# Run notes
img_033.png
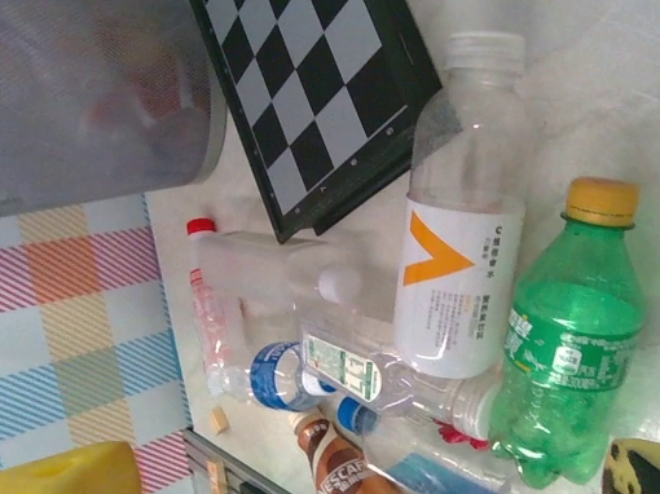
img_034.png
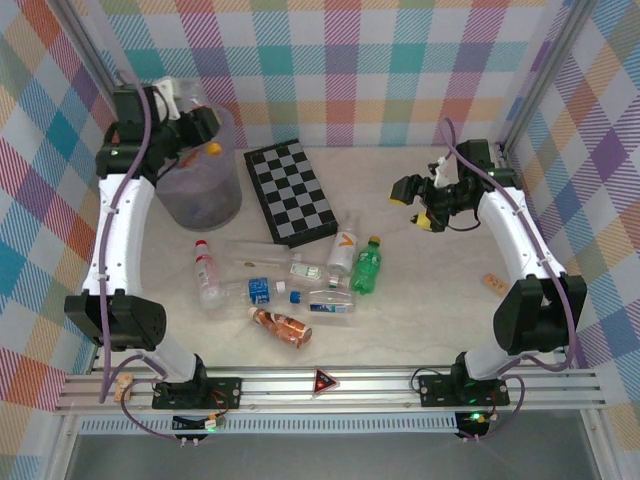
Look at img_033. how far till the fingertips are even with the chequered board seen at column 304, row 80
About 12.4 inches
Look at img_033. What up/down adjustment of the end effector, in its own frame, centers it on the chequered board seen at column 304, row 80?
Up by 1.5 inches
